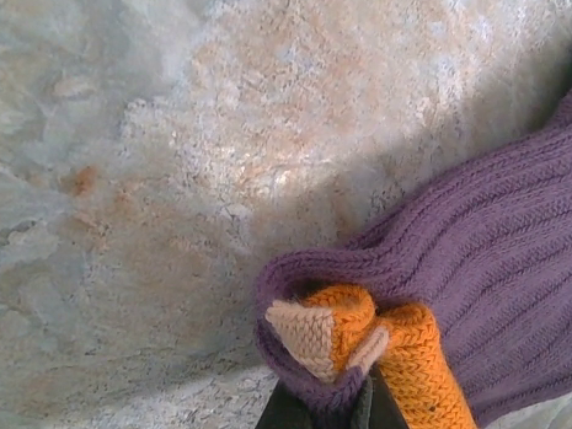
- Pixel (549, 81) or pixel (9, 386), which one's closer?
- Pixel (9, 386)
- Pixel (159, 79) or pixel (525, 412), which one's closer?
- Pixel (159, 79)
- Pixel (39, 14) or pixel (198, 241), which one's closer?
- Pixel (39, 14)
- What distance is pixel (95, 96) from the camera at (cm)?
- About 7.1 centimetres
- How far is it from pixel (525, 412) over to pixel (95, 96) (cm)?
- About 16.4 centimetres
